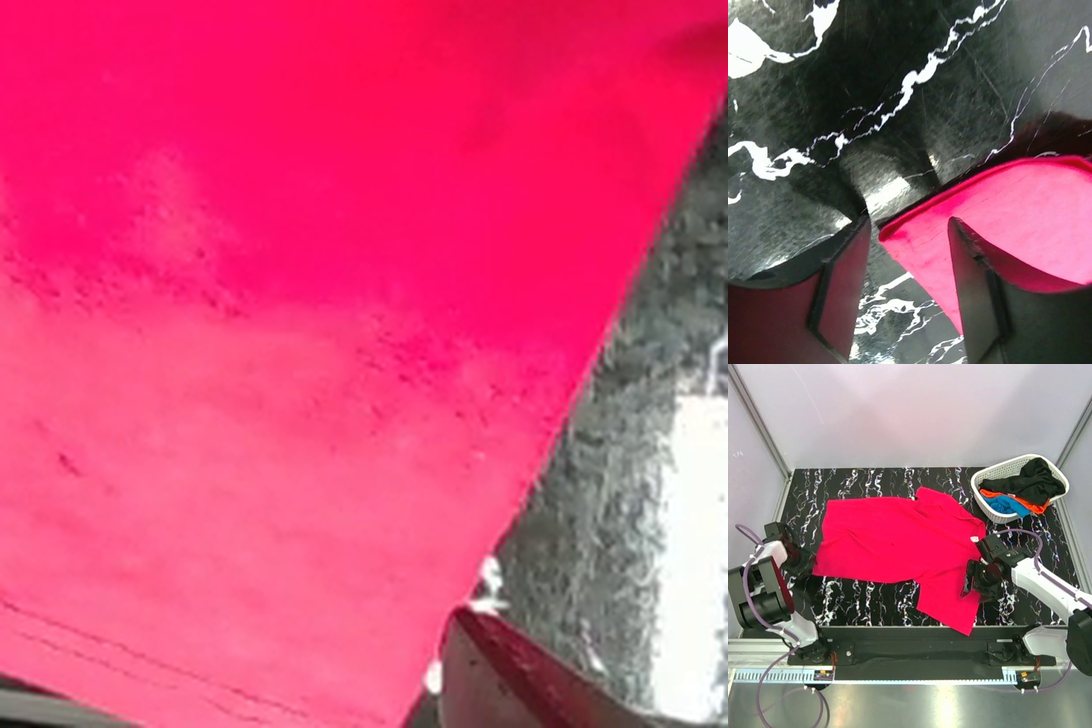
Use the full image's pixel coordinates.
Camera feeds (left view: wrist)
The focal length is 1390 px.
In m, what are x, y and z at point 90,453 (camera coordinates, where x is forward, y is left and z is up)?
(0.208, 0.042, -0.014)

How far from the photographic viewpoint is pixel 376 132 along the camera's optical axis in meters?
0.163

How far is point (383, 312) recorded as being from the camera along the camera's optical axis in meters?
0.179

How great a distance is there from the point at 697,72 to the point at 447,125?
2.7cm

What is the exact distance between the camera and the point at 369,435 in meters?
0.194

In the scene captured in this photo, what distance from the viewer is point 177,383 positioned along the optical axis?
7.70 inches

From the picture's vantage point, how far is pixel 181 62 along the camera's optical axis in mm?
162

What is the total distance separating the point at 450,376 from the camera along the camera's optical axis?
0.601 ft

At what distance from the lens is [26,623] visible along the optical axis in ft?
0.780

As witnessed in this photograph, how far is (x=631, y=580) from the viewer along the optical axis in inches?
8.01

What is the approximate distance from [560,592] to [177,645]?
67 mm

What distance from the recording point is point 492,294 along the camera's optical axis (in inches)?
6.86

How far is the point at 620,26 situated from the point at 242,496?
0.091m

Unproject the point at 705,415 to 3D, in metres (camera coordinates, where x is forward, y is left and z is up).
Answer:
(0.182, -0.043, -0.007)

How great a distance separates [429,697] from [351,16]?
0.123 metres

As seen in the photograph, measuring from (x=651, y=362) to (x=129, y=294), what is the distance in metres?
0.068

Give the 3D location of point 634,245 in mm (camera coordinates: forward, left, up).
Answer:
(166, -30, 13)
